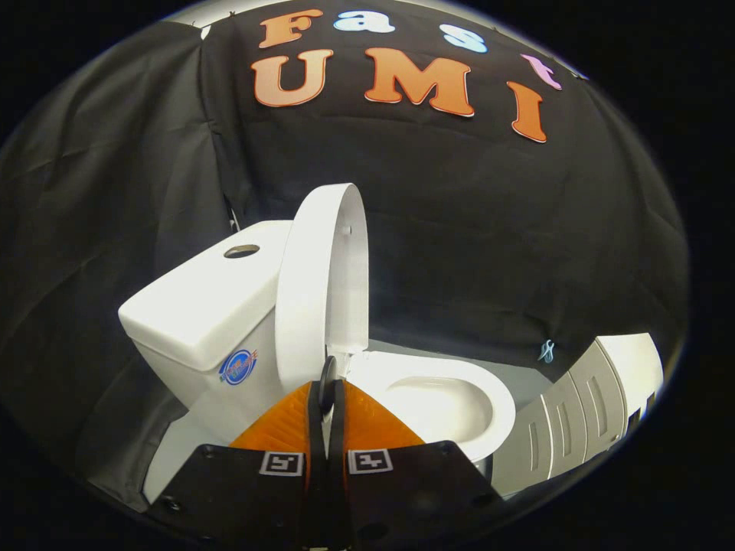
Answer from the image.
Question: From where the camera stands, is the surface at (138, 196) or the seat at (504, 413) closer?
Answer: The seat at (504, 413)

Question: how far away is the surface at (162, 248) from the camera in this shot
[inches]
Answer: About 30.0 inches

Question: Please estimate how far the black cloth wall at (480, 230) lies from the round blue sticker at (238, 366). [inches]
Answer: About 40.5 inches

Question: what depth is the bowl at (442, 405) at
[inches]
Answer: About 22.8 inches

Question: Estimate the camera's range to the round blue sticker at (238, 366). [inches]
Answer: About 8.4 inches

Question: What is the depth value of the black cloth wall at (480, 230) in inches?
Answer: About 38.0 inches

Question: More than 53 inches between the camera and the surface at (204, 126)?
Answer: No

